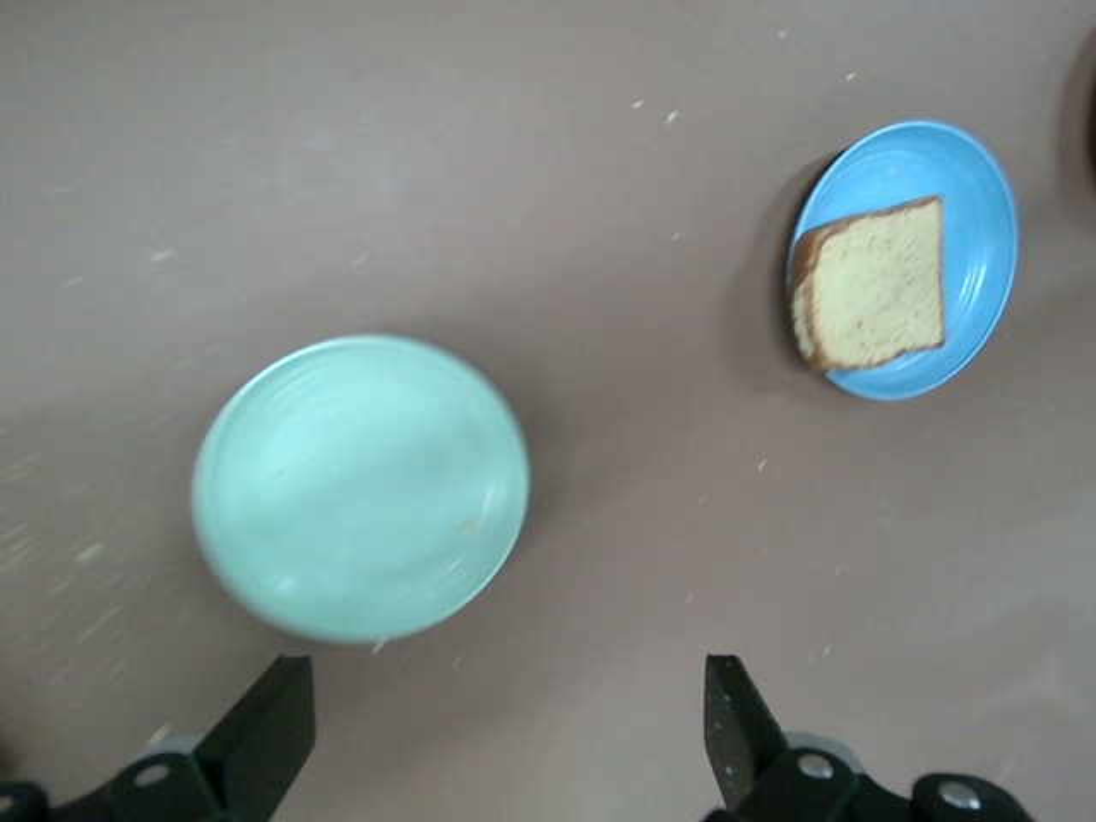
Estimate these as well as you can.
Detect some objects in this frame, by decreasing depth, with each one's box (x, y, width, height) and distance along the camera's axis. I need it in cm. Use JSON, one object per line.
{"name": "blue plate", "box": [793, 122, 226, 279], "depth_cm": 48.0}
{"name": "bread slice", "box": [789, 195, 156, 177], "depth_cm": 46.2}
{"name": "mint green plate", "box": [192, 336, 337, 306], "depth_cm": 43.1}

